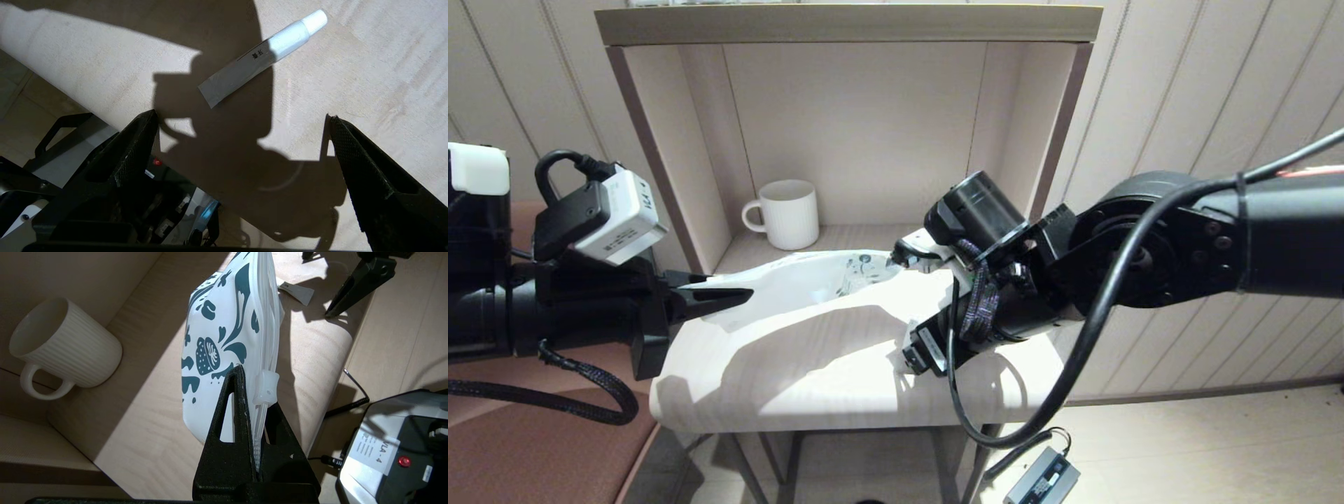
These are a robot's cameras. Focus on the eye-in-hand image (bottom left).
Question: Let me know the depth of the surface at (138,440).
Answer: about 268 mm

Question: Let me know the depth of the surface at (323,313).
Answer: about 265 mm

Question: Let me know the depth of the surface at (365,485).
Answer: about 582 mm

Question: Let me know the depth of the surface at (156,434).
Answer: about 265 mm

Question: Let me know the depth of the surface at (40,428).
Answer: about 303 mm

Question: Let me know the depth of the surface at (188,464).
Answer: about 238 mm

